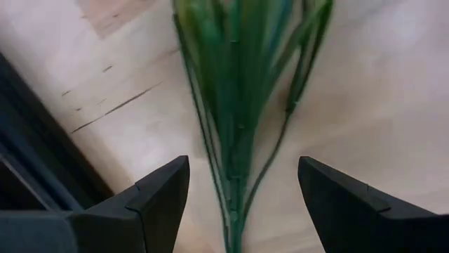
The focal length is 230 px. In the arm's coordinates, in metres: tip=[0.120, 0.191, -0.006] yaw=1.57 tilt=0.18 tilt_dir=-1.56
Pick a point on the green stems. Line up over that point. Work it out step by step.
Green stems: at (235, 105)
Where the gripper would land: (248, 161)
Offset right in the picture ≈ -0.007 m
Offset up in the picture ≈ 0.030 m
Picture right, in the arm's axes = (cos(yaw), sin(yaw)) = (cos(1.57), sin(1.57)) = (0.001, 1.000)
Picture up, in the arm's axes = (-sin(yaw), cos(yaw)) = (-1.000, 0.001)
Move = offset right · picture right + offset up · picture up = -0.007 · (0.001, 1.000) + 0.030 · (-1.000, 0.001) = (-0.030, -0.007) m
Target = tip + move = (0.120, 0.191) + (-0.030, -0.007) = (0.090, 0.184) m
Distance to move = √((-0.030)² + (-0.007)²) = 0.031 m
Lined up already (within 0.02 m)? 0.031 ≥ 0.02, so no
